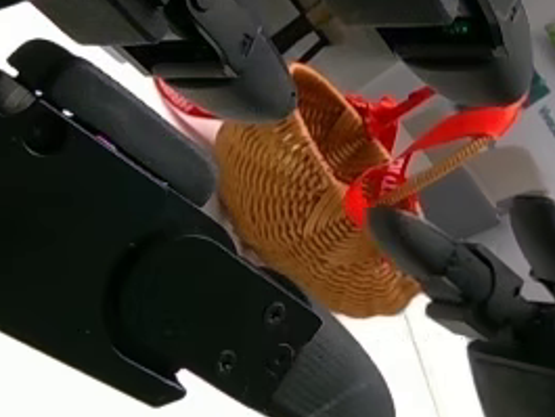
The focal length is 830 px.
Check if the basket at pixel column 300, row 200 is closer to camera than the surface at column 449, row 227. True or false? True.
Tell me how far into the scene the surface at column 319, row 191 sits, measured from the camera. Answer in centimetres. 48.9 cm.
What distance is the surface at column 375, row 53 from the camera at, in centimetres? 394.0 cm.
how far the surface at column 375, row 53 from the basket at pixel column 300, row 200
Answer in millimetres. 3554 mm.
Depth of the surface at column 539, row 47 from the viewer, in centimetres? 357.8 cm.
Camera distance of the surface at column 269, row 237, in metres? 0.517 m.
